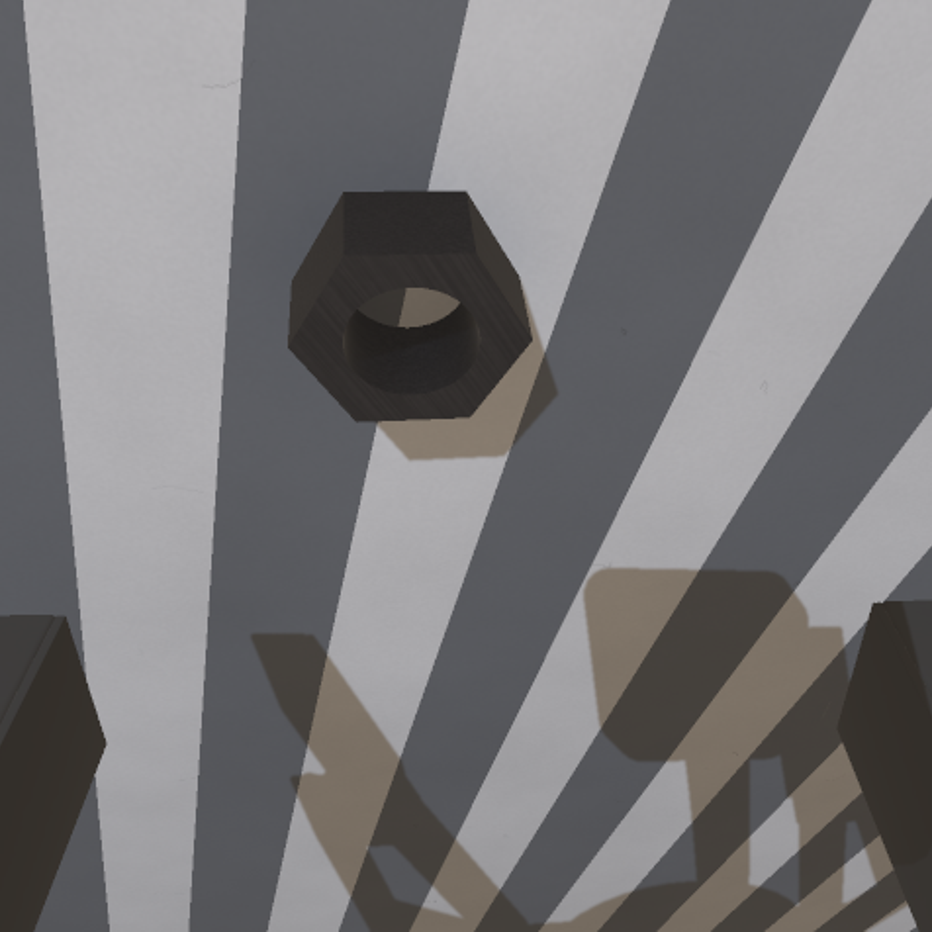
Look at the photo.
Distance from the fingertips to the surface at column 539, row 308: 51 millimeters.
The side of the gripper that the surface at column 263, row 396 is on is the left.
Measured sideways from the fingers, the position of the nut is 8 millimeters left.
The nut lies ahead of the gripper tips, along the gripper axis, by 34 millimeters.
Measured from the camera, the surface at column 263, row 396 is 139 millimeters away.
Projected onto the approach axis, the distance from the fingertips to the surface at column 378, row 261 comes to 22 millimeters.
